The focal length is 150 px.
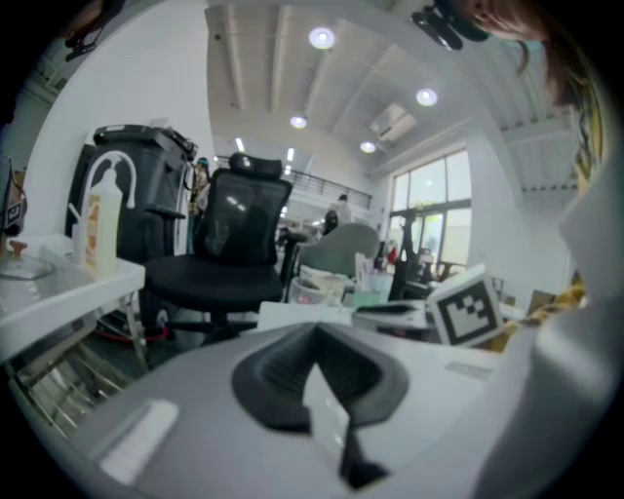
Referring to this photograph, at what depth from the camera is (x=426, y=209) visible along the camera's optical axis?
402.6cm

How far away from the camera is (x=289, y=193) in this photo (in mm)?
916

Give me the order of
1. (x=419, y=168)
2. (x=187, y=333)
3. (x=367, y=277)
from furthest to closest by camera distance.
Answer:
(x=419, y=168) > (x=187, y=333) > (x=367, y=277)

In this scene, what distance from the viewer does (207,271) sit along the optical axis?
502mm

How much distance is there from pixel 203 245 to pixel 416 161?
6.174m

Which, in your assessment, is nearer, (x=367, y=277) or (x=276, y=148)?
(x=367, y=277)

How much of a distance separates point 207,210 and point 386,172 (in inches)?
264.64

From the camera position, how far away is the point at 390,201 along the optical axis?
17.483 ft

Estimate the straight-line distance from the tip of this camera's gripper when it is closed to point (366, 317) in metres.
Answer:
0.114

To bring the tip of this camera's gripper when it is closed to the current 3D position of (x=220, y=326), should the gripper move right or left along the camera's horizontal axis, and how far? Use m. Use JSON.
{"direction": "left", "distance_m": 0.456}

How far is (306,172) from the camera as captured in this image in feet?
17.632

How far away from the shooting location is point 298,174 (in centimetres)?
520.2

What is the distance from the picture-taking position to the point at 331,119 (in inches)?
177.84

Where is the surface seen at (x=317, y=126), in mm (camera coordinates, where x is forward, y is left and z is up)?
(4939, -179, 5043)

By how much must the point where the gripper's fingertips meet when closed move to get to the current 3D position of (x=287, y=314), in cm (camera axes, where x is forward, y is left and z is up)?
(20.6, 6.6, -9.3)

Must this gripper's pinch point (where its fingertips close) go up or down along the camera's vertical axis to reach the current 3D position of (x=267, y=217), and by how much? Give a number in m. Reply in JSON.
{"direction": "up", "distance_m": 0.245}

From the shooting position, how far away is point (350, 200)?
580.6 cm

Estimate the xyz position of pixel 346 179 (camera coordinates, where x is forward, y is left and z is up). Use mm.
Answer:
(5660, -1389, 2910)

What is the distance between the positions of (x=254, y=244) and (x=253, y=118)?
6.412 m

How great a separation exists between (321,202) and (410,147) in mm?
3747

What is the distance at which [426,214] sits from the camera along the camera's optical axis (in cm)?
402.5

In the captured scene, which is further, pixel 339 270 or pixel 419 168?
pixel 419 168

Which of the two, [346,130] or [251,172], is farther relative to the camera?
[346,130]

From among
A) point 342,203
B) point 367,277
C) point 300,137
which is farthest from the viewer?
point 300,137

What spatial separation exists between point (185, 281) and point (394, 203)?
6.519m

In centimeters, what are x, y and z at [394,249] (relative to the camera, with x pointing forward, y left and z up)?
(468.1, -279.5, 0.4)

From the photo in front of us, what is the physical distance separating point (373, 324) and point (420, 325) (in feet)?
0.204
